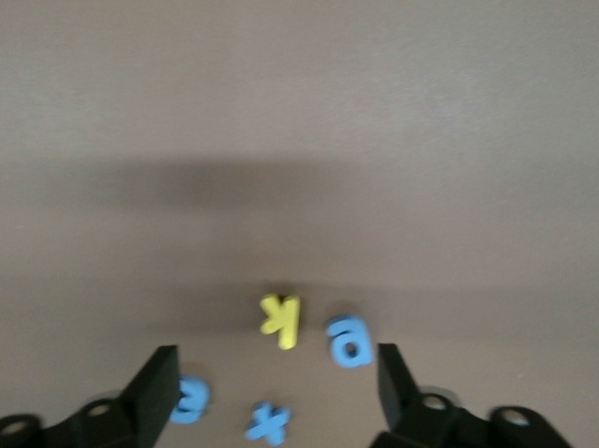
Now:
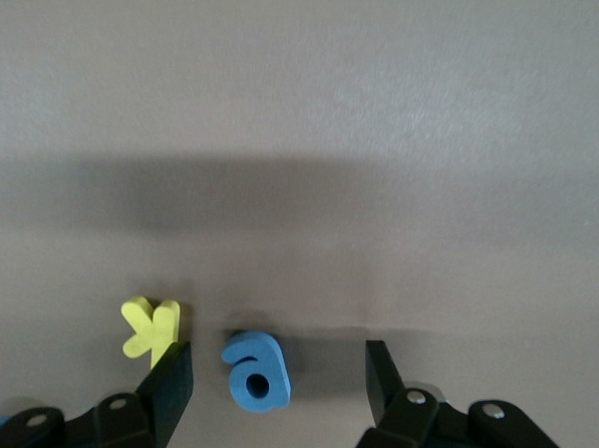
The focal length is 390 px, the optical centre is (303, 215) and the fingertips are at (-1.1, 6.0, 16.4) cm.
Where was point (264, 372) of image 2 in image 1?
[355, 340]
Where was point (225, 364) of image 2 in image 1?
[327, 336]
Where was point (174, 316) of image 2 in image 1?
[296, 305]
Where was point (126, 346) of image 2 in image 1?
[265, 326]
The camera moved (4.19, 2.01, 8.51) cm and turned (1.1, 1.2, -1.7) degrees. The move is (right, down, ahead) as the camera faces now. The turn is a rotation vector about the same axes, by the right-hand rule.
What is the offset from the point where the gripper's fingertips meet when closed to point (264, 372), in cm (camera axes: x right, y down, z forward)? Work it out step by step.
In image 1: (355, 340)
Lens distortion: small
Without the rotation = (355, 340) rotated by (-1.1, -1.2, 1.7) degrees = (343, 349)
Parallax in x = 343 - 264 = 79 px
Pixels from centre = 343 - 303 = 40 px
Depth = (focal length * move right - pixels from centre * move ahead) / parallax = (390 * 4.19 - 40 * 8.51) / 79 = (1634.1 - 340.4) / 79 = 1293.7 / 79 = 16.4 cm
Right of the camera = (x - centre x) * depth / focal length = (264 - 303) * 16.4 / 390 = -1.6 cm
Down from the camera = (y - centre y) * depth / focal length = (372 - 215) * 16.4 / 390 = 6.6 cm
Offset = (right, down, depth) - fingertips = (-1.6, 6.6, 16.4) - (-1.1, 6.0, 16.4) = (-0.5, 0.6, 0.0) cm
Would closing now pinch that exact spot? yes
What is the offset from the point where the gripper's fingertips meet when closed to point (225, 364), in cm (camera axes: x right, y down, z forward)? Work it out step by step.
In image 1: (327, 336)
Lens distortion: small
Without the rotation = (327, 336) rotated by (-1.1, -1.2, 1.7) degrees = (315, 345)
Parallax in x = 315 - 225 = 90 px
Pixels from centre = 315 - 303 = 12 px
Depth = (focal length * move right - pixels from centre * move ahead) / parallax = (390 * 4.19 - 12 * 8.51) / 90 = (1634.1 - 102.12) / 90 = 1531.98 / 90 = 17.0 cm
Right of the camera = (x - centre x) * depth / focal length = (225 - 303) * 17.0 / 390 = -3.4 cm
Down from the camera = (y - centre y) * depth / focal length = (364 - 215) * 17.0 / 390 = 6.5 cm
Offset = (right, down, depth) - fingertips = (-3.4, 6.5, 17.0) - (-1.1, 6.0, 16.4) = (-2.3, 0.5, 0.6) cm
Would closing now pinch that exact spot? maybe
